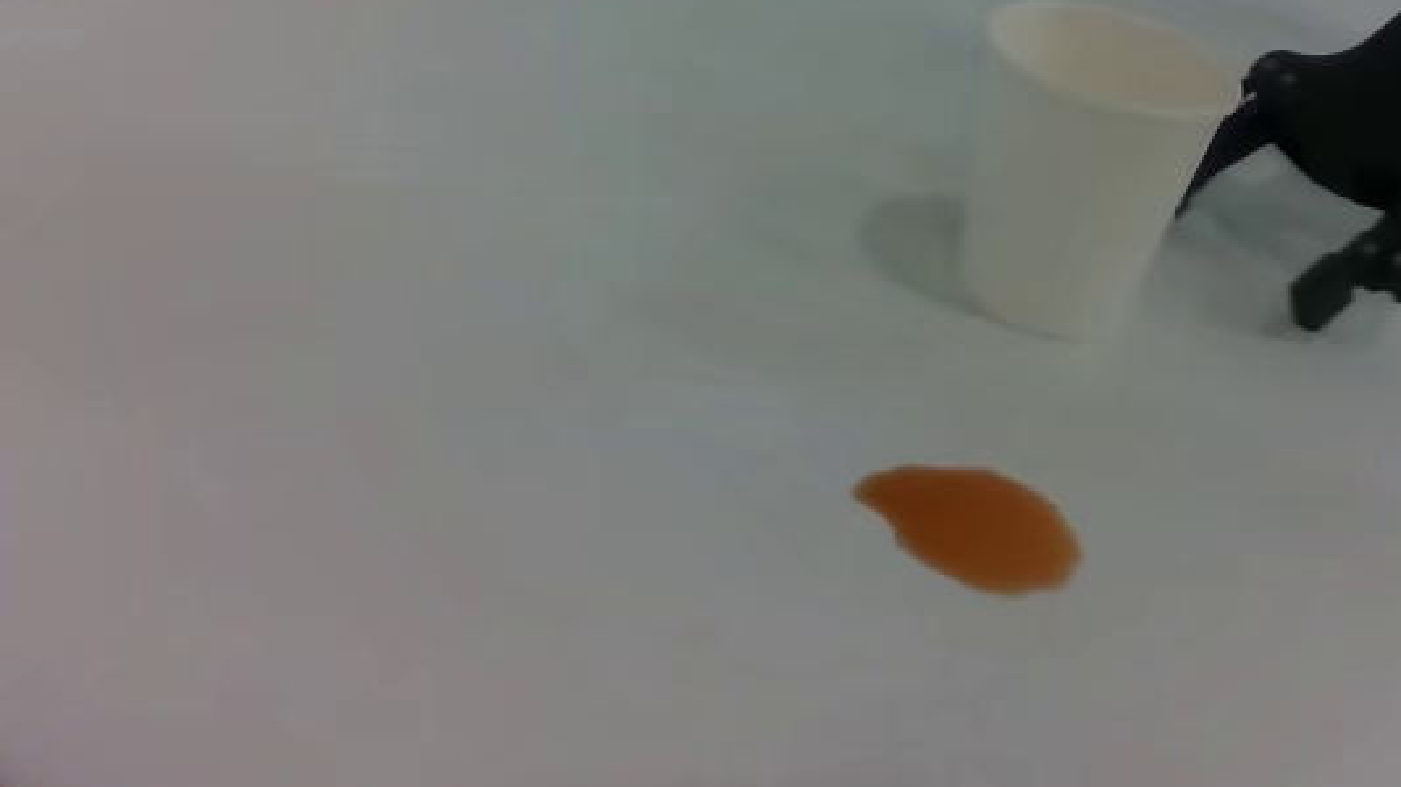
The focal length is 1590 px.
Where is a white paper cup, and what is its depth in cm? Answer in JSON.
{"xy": [1105, 106], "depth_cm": 41.0}
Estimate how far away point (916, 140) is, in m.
0.55
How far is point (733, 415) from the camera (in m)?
0.40
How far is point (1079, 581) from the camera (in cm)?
37.5
